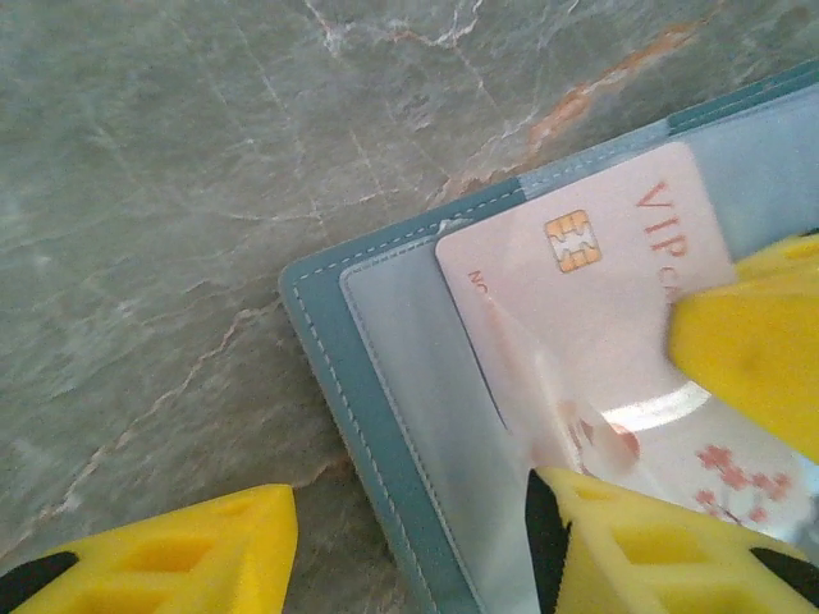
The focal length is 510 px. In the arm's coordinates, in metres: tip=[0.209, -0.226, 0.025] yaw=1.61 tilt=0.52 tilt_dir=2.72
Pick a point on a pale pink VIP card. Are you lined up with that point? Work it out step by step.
Pale pink VIP card: pixel (567, 280)
Going straight down, the gripper lands at: (396, 474)
Offset right in the image ≈ 0.036 m
Offset up in the image ≈ 0.040 m
Image right, in the arm's axes = (cos(yaw), sin(yaw)) = (cos(1.61), sin(1.61)) = (-0.039, 0.999)
Image up, in the arm's axes = (-sin(yaw), cos(yaw)) = (-0.999, -0.039)
Move = offset right × image right + offset up × image up = 0.036 × (-0.039, 0.999) + 0.040 × (-0.999, -0.039) = (-0.041, 0.034) m
Goal = tip + move = (0.209, -0.226) + (-0.041, 0.034) = (0.168, -0.192) m
Length of the move = √((-0.041)² + 0.034²) = 0.053 m
Lined up (within 0.02 m)? 0.053 ≥ 0.02, so no
